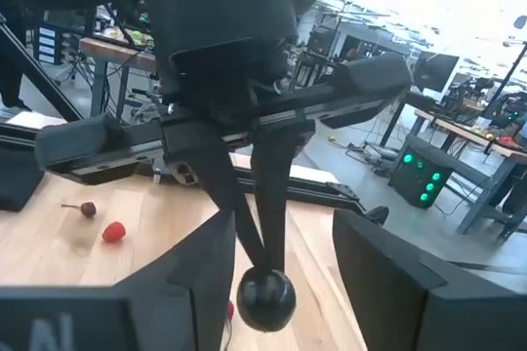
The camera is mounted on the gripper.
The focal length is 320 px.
Does the small red fruit at (113, 234) sit sideways between the tiny dark round fruit at (266, 297) and the image's right edge?
no
If this photo were rotated 180 degrees, would the tiny dark round fruit at (266, 297) end up to the right or left of the small red fruit at (113, 234)?
left
For an observer way out past the small red fruit at (113, 234) and the tiny dark round fruit at (266, 297), facing the camera, which would be the foreground object, the tiny dark round fruit at (266, 297) or the small red fruit at (113, 234)?
the small red fruit
Assuming they are the same real size, which would fill less of this camera's frame, the tiny dark round fruit at (266, 297) or the small red fruit at (113, 234)?
the small red fruit
